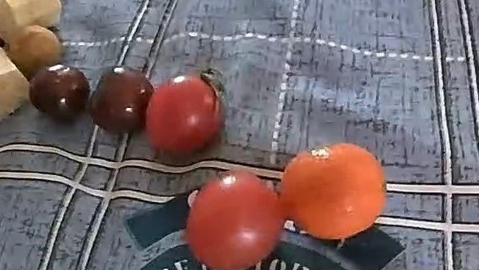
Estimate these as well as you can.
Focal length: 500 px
> Which way would a fan aimed from the tomato at (185, 114) at the orange at (335, 192) push the air, left or right as seen by the camera?
Right.
> From the camera, which is not to the left of the other, the orange at (335, 192) or the tomato at (185, 114)?
The orange.
